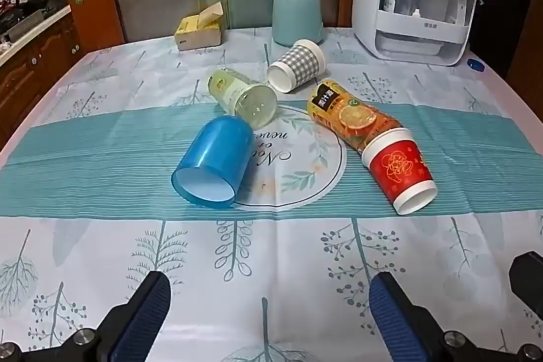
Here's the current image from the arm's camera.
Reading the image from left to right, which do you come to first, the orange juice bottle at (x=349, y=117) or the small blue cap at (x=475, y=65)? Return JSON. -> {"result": "the orange juice bottle"}
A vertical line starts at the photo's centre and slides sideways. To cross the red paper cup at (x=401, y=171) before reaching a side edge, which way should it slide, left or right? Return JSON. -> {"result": "right"}
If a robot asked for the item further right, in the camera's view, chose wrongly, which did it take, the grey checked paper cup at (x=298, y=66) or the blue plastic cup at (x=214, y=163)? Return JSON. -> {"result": "the blue plastic cup"}
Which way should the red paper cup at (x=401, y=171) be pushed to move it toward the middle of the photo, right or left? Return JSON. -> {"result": "left"}
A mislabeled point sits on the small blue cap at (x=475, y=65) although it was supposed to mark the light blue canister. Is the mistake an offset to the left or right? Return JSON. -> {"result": "right"}
